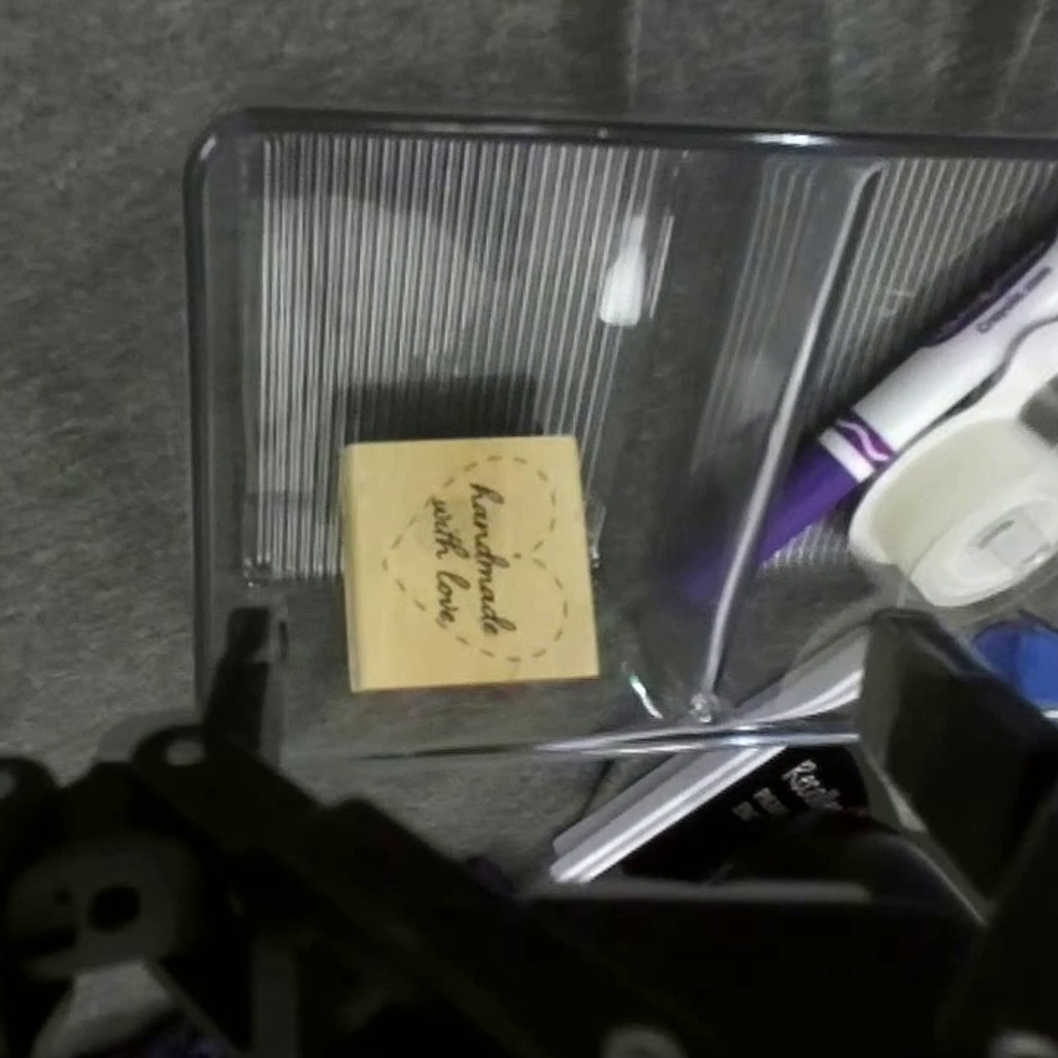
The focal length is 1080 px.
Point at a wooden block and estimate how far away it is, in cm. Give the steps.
Position in the image: (463, 509)
Edge pixels: (461, 439), (474, 684)
Apparent span = sqrt((474 - 461)^2 + (684 - 439)^2) = 245 px
Physical span ≈ 5.2 cm
Distance from the camera = focal length * physical span / apparent span = 1080 * 5.2 / 245 = 22.9 cm
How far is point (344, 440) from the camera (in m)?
0.244
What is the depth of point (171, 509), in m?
0.246
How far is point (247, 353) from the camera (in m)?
0.229
